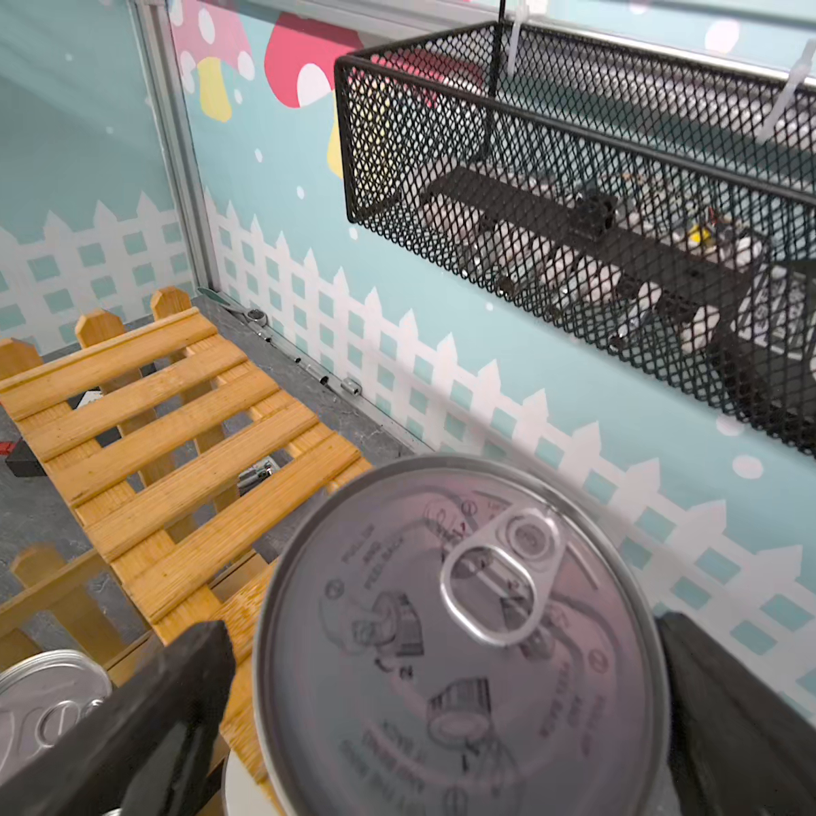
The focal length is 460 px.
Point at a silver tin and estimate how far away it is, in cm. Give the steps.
Position in the image: (462, 687)
Opposite edges: (257, 635), (657, 635)
Size in the image = 657 - 257 = 400 px
Real size ≈ 7.6 cm
Depth = focal length · real size / size in the image = 460 · 7.6 / 400 = 8.7 cm
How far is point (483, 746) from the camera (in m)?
0.074
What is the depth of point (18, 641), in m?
0.294
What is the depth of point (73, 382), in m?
0.230
